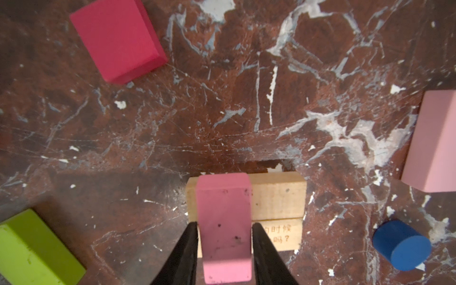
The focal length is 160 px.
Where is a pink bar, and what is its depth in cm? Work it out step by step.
Position in the image: (224, 191)
Edge pixels: (199, 230), (250, 226)
Apparent span = √((250 - 199)² + (230 - 226)²) = 51 px
Actual span ≈ 2.7 cm
Distance = focal length · actual span / apparent span = 160 · 2.7 / 51 = 8.5 cm
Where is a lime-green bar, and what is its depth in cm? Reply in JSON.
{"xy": [37, 260], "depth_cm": 10.4}
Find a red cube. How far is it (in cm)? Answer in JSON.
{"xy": [113, 25], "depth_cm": 7.4}
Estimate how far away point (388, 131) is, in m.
0.11
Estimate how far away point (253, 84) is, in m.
0.10
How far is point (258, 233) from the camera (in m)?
0.08
